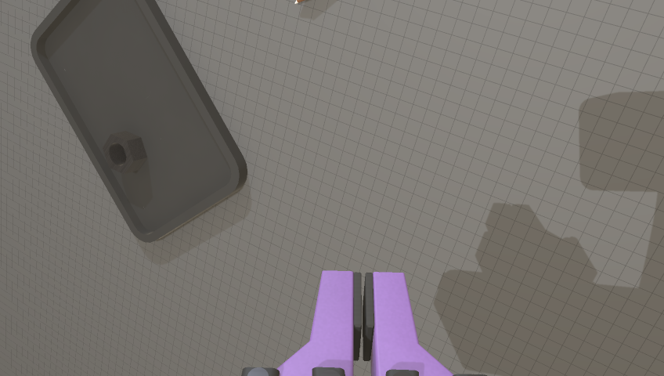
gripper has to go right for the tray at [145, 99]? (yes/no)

no

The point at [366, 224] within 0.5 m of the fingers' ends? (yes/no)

yes

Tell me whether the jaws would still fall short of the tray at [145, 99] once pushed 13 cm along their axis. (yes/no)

yes

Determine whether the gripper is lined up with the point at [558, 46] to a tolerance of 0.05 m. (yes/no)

no

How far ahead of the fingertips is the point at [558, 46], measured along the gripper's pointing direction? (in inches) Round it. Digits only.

8

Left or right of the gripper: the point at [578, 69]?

right

